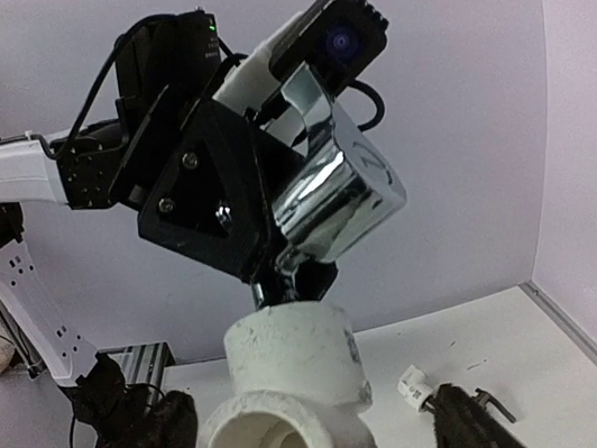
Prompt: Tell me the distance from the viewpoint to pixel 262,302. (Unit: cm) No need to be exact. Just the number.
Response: 12

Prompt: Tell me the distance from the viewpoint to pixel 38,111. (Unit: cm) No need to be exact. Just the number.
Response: 48

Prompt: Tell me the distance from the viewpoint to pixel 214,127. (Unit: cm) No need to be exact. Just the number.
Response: 14

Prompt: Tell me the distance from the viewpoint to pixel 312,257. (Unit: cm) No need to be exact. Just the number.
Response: 12

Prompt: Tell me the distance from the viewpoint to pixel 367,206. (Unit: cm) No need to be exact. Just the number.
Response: 10

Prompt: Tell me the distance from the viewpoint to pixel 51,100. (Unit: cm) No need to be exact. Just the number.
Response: 48

